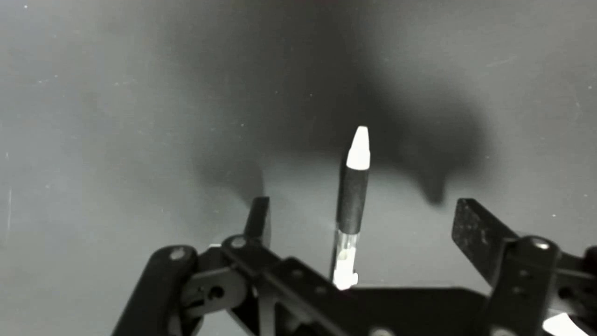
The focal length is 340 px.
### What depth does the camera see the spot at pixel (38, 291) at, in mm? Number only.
187

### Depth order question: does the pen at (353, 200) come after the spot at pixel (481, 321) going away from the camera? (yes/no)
yes

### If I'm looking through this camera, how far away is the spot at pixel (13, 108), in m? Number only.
0.150

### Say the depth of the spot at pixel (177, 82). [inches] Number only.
5.9

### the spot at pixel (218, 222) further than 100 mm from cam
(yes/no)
yes

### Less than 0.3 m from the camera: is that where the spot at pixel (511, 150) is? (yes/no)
yes

